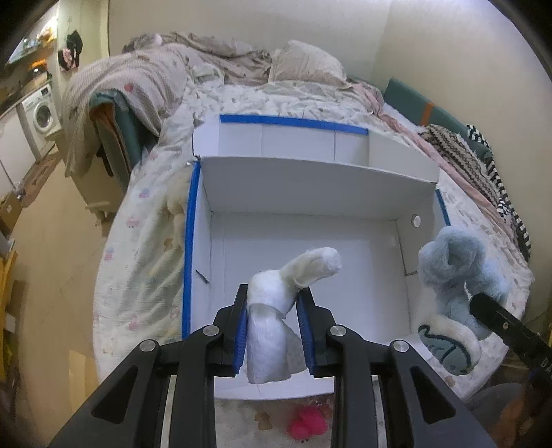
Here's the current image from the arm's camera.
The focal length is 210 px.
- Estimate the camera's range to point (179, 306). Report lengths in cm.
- 26.6 centimeters
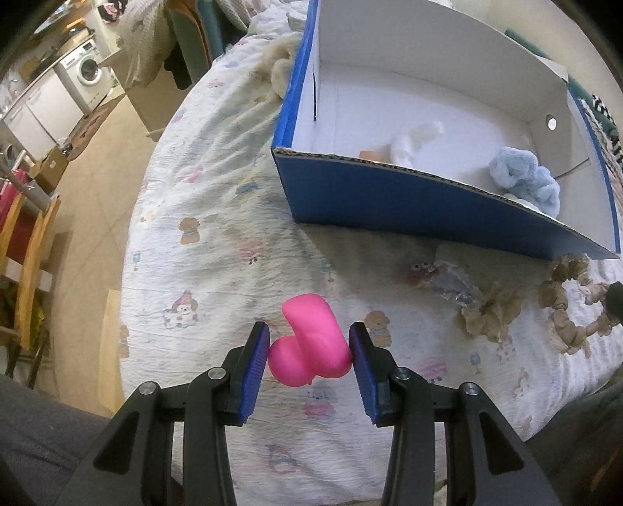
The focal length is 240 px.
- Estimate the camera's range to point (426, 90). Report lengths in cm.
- 21.3 centimeters
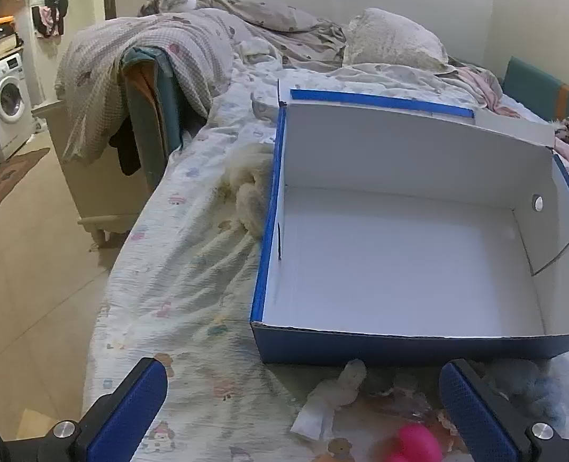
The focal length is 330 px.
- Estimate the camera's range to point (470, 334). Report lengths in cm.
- 28.9 centimeters
